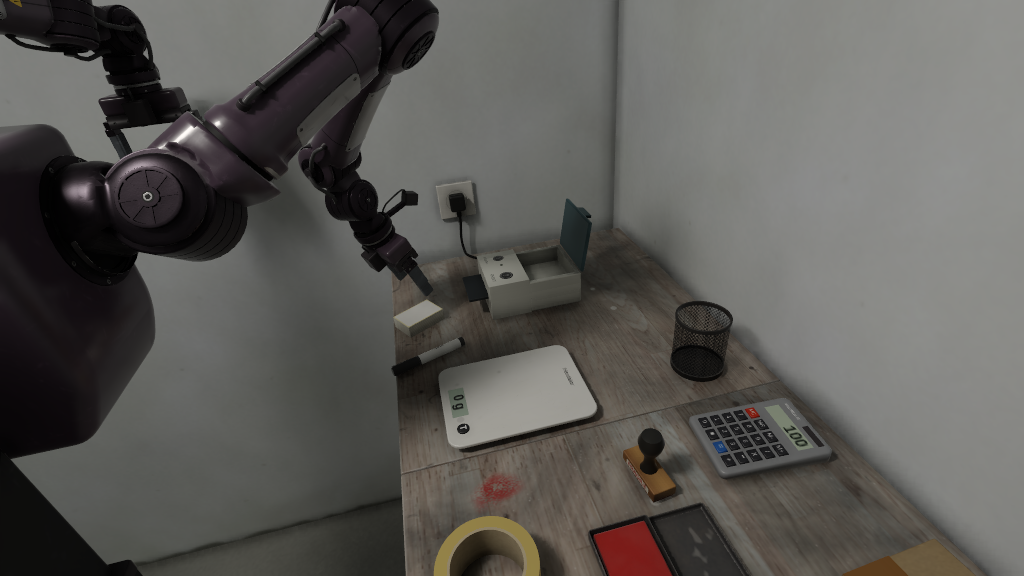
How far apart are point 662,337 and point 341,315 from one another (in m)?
0.793

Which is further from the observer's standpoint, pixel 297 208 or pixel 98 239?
pixel 297 208

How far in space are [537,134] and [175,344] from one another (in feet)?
3.267

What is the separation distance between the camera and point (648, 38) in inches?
36.97

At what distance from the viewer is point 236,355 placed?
1.226 metres

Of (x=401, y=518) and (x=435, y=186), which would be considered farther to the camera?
(x=401, y=518)

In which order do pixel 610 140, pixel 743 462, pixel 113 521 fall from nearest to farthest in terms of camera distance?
pixel 743 462, pixel 610 140, pixel 113 521

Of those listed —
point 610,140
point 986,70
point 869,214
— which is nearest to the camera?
point 986,70

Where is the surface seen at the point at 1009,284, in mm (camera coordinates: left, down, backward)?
(-437, -3, -429)

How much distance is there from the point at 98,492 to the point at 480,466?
1.317m

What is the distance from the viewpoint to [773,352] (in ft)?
2.484

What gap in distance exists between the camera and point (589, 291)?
1.006 m

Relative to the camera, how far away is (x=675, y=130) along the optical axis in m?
0.908

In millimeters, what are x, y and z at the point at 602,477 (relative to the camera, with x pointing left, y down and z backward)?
(-116, 244, -629)

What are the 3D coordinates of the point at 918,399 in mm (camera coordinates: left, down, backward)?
(-444, 122, -535)

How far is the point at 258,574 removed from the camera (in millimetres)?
1451

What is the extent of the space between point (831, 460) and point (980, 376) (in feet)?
0.685

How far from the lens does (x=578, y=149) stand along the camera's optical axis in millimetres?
1166

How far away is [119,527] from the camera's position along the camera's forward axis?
141.2 centimetres

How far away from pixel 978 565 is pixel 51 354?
90.6 centimetres

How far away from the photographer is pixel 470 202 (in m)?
1.159

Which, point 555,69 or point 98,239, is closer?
point 98,239

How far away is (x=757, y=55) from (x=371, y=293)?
0.947 meters
